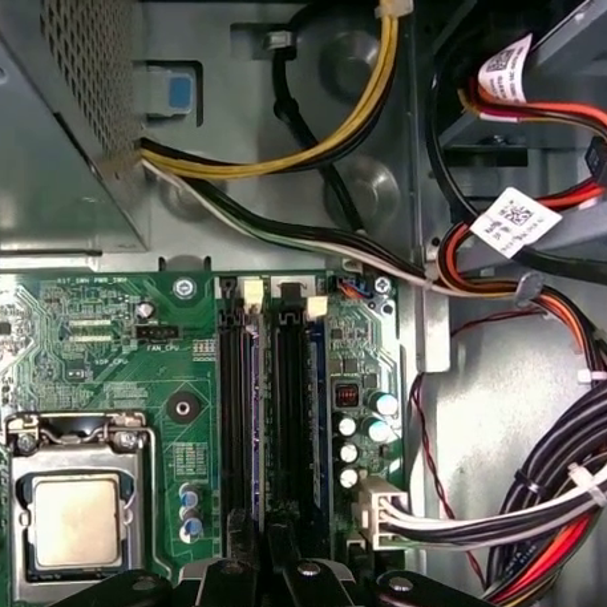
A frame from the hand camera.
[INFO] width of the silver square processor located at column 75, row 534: 3.0 cm
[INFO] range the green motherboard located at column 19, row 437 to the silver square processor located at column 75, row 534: 3.9 cm
